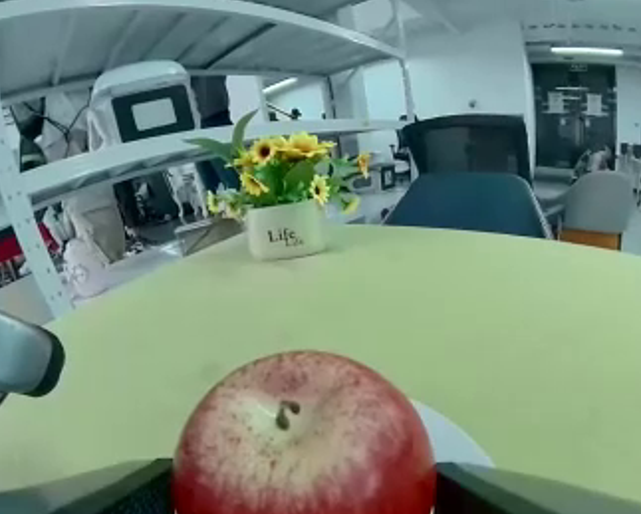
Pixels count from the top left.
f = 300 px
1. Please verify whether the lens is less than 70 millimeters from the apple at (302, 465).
yes
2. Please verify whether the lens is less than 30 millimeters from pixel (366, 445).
no
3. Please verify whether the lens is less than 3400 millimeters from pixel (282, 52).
yes
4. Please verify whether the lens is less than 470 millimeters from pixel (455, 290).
yes
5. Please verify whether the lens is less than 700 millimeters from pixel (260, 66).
no
